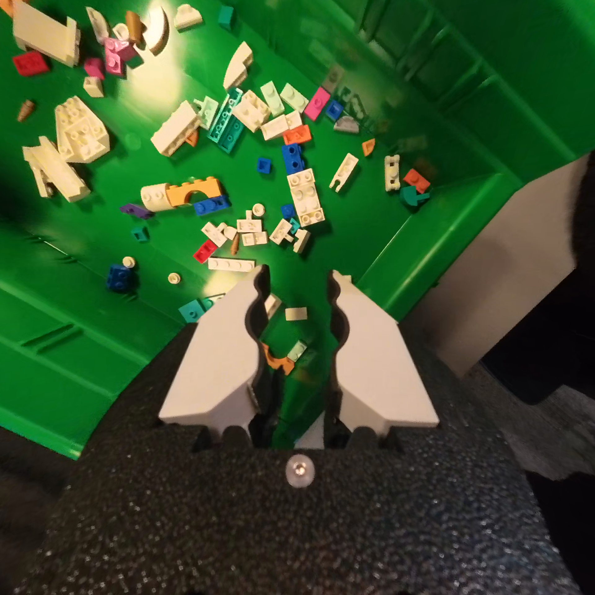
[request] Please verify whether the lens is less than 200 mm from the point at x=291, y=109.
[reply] Yep
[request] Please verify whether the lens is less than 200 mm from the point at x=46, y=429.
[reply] Yep
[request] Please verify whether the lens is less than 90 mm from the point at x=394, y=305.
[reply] Nope
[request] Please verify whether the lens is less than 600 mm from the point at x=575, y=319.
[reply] Yep
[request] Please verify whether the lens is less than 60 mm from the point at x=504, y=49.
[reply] Nope
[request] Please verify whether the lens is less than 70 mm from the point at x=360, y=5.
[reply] Nope
